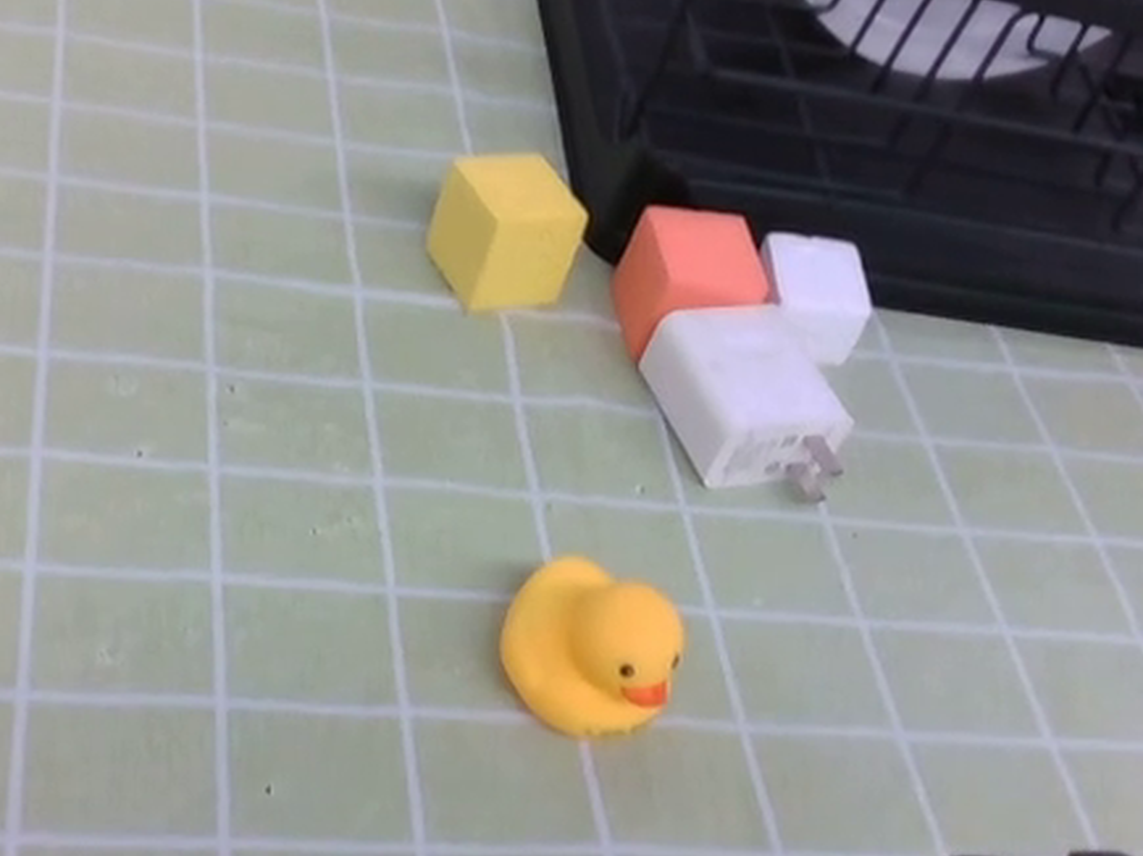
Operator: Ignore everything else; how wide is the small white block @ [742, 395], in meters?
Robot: The small white block @ [742, 395]: about 0.05 meters.
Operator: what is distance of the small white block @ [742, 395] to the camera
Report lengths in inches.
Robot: Approximately 19 inches.
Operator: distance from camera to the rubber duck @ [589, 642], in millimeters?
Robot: 404 millimeters, roughly.
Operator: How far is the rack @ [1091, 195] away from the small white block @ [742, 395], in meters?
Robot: Roughly 0.23 meters in a straight line.
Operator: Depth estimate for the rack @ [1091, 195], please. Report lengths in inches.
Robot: Estimated at 24 inches.
